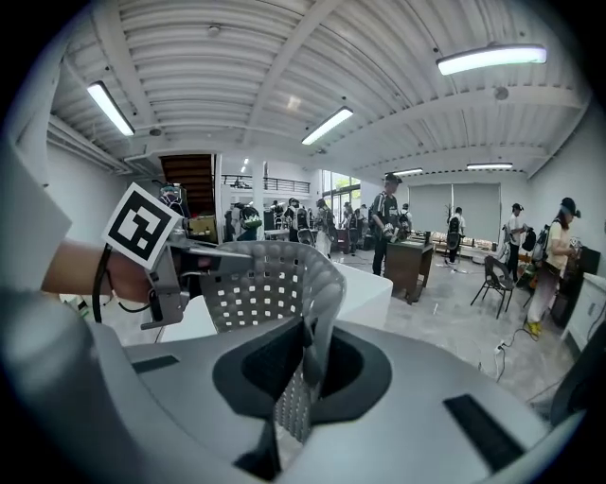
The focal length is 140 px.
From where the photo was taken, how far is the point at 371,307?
0.83 metres

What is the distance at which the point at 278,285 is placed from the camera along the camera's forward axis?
0.733ft

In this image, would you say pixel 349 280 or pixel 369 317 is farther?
pixel 349 280

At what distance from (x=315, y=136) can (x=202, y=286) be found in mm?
2823

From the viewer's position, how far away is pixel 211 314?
0.618ft

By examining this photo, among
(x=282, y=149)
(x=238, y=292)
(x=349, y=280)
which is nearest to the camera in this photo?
(x=238, y=292)

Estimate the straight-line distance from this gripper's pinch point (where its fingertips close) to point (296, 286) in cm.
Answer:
11.8

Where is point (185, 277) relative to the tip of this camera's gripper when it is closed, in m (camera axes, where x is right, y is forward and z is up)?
(-0.144, 0.040, 0.011)

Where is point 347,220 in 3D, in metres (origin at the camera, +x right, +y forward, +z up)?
(1.370, 4.324, 0.747)

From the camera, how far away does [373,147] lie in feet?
9.67

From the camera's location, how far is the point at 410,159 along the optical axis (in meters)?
3.13

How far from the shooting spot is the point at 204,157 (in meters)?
2.78

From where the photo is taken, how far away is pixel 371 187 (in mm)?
4497

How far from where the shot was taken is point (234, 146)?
2.60m

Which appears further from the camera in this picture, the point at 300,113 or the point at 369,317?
the point at 300,113

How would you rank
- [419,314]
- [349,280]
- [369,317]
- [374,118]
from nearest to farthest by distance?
[369,317] → [349,280] → [419,314] → [374,118]

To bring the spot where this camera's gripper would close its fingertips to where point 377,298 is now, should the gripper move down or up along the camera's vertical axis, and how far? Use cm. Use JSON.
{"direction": "down", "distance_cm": 30.4}

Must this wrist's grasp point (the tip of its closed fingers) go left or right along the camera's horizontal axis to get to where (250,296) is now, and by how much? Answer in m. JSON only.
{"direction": "left", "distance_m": 0.079}

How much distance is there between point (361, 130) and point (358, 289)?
305.4 cm

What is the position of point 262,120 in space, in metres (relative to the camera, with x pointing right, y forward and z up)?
(-0.747, 2.028, 2.237)

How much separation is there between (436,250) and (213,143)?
728.6cm

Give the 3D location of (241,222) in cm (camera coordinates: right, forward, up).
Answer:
(-100.8, 217.9, 35.4)

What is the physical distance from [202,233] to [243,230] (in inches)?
45.54

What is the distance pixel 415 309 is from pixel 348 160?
4.17 m

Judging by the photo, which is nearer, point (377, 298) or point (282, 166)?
point (377, 298)

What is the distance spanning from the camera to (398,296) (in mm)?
1753

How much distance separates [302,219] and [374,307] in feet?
7.27
